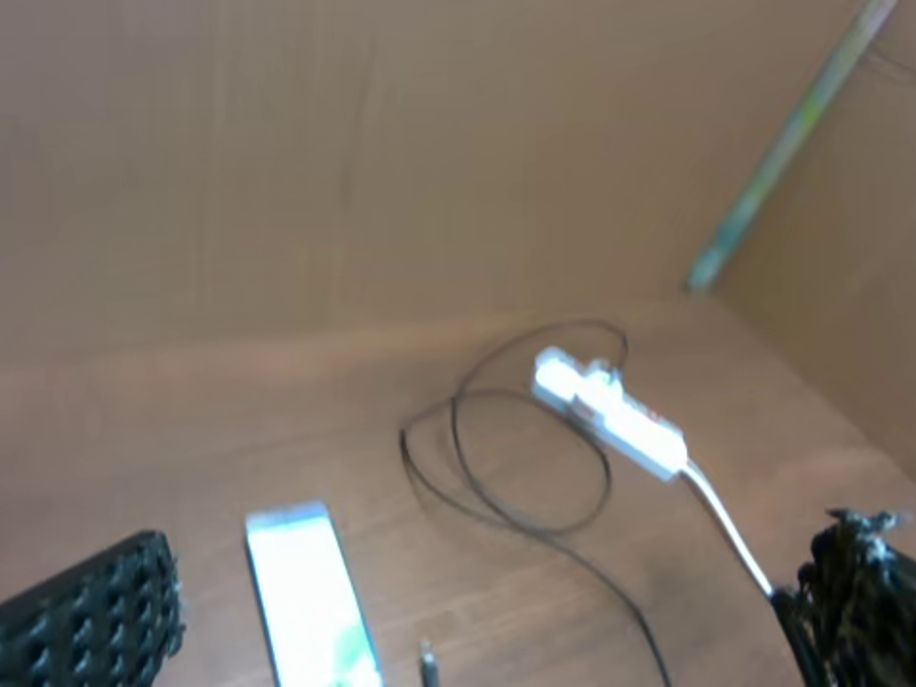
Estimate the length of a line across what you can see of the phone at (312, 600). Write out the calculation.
True size ≈ 7.5 cm
Opposite edges: (261, 612), (354, 591)
Size in the image = √((354 - 261)² + (612 - 591)²) = 95 px
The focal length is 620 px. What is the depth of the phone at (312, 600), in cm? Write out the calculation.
Distance from the camera = focal length × true size / size in the image = 620 × 7.5 / 95 = 48.9 cm
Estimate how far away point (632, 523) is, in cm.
67.9
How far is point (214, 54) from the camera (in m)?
0.516
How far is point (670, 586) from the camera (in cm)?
63.3
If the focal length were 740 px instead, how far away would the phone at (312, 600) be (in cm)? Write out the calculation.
Distance from the camera = focal length × true size / size in the image = 740 × 7.5 / 95 = 58.4 cm
